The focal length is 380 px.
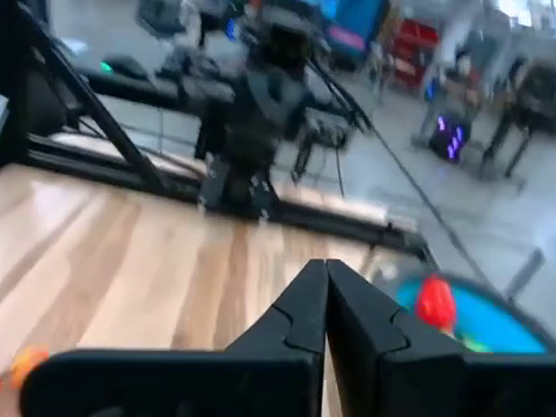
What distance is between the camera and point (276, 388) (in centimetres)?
3.6

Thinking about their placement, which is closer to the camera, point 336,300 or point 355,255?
point 336,300

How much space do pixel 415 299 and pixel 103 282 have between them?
14.45 inches

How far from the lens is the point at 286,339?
6.1cm

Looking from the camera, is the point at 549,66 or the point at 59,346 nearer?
the point at 59,346

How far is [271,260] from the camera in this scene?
23.01 inches

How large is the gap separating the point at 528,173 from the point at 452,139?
924 millimetres

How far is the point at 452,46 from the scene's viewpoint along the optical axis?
14.214ft

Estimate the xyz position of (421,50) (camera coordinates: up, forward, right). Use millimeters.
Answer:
(1877, 4404, 1701)

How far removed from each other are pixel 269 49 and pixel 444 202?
11.318ft

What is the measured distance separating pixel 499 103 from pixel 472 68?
1.782ft

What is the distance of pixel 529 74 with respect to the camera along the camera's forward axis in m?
4.25

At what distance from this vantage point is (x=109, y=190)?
62.7 cm

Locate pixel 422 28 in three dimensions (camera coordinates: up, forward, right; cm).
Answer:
(209.5, 431.1, 168.0)

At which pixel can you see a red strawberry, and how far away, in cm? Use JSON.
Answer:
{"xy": [436, 304], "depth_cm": 40.8}

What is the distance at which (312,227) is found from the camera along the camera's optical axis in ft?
2.26

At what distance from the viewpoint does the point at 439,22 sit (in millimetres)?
4261

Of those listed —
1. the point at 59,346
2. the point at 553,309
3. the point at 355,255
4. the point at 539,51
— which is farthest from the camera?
the point at 539,51
